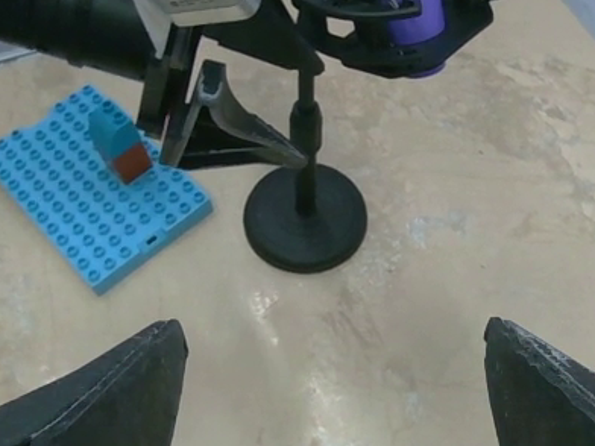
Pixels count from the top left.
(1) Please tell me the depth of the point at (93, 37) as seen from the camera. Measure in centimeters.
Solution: About 33 centimeters.
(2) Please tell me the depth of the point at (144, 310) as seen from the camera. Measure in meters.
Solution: About 0.56 meters.
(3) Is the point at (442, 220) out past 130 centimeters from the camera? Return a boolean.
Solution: False
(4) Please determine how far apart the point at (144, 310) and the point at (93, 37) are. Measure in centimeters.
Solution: About 29 centimeters.
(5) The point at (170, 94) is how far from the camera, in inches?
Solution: About 14 inches.
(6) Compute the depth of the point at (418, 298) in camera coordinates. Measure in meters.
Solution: About 0.56 meters.
